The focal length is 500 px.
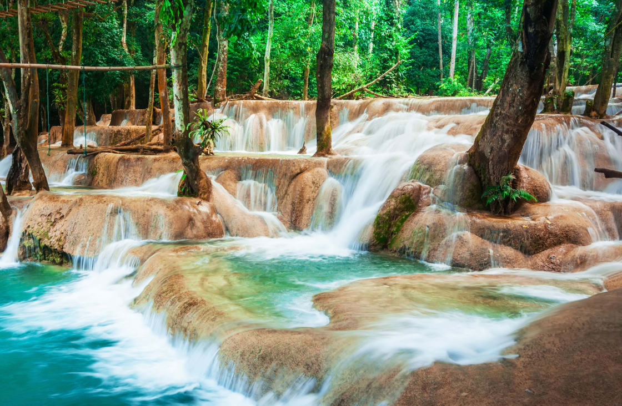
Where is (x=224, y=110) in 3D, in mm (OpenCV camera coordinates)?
(-2909, -3114, 16781)

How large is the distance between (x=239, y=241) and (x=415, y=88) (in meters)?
27.9

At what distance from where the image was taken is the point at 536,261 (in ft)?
24.3

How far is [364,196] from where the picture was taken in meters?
10.1

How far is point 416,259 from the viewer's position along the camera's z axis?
323 inches

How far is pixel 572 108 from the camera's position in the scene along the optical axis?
13.8 m

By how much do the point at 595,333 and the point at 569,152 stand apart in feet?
26.5

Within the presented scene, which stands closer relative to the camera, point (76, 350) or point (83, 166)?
point (76, 350)

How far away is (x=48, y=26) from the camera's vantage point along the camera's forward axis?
20.1m

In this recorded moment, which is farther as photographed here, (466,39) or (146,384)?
(466,39)

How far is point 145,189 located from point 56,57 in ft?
21.9

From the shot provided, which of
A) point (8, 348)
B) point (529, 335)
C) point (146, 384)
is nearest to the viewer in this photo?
point (529, 335)

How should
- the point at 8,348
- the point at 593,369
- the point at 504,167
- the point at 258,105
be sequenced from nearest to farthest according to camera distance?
1. the point at 593,369
2. the point at 8,348
3. the point at 504,167
4. the point at 258,105

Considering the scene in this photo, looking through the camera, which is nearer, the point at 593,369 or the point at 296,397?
the point at 593,369

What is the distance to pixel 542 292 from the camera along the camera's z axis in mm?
5789

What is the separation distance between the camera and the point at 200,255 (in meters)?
7.78

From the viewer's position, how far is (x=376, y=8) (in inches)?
969

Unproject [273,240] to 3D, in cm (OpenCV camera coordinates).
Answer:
(-72, 73, 956)

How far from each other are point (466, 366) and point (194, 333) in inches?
109

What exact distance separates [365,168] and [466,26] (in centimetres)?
2796

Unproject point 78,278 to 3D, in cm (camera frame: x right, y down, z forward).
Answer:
(-372, 121, 795)

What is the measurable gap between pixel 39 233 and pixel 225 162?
13.4 feet

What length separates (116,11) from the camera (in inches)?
906
